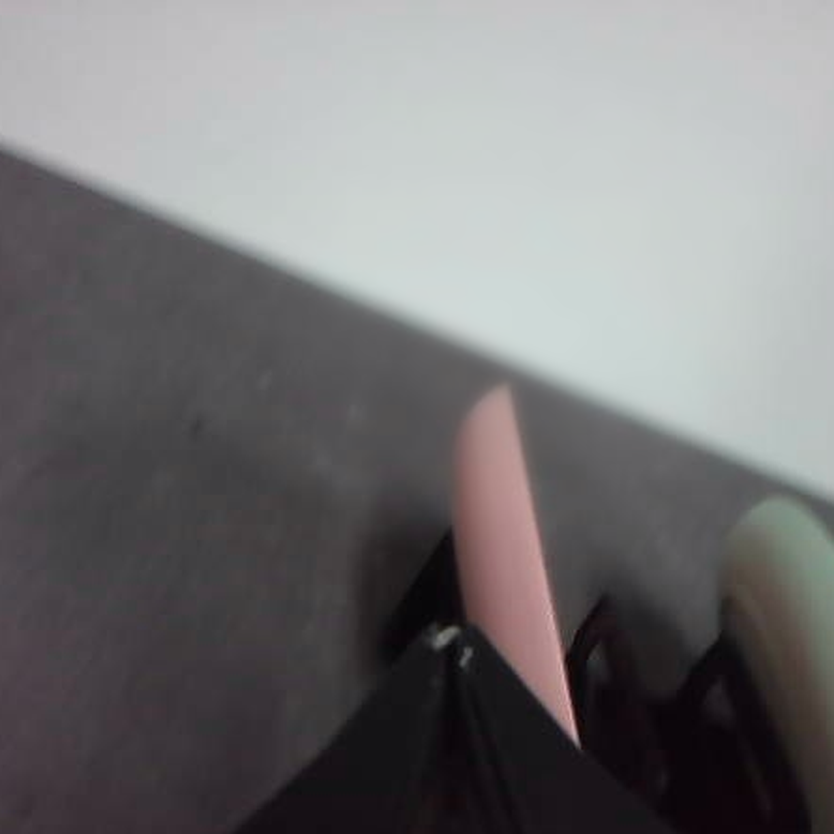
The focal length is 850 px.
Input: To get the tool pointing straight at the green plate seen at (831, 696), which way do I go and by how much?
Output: Go 139 mm to the right and 124 mm down.
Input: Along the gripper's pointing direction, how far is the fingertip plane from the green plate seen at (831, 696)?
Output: 158 mm forward.
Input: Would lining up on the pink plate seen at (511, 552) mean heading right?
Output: yes
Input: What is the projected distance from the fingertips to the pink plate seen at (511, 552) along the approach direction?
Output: About 134 mm.
